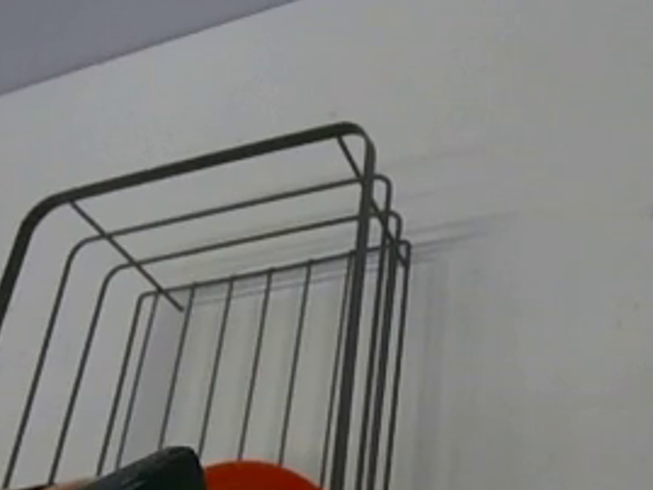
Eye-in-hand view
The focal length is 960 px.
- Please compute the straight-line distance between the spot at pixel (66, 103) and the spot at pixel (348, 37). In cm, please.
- 28.7 centimeters.
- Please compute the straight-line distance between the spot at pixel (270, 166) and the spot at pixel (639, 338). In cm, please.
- 33.2 centimeters.
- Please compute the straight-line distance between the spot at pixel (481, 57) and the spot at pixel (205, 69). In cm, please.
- 26.2 centimeters.
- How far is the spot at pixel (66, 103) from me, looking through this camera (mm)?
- 924 millimeters.
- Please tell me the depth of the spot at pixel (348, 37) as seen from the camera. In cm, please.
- 78.0 centimeters.
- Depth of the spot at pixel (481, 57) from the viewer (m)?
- 0.692 meters.
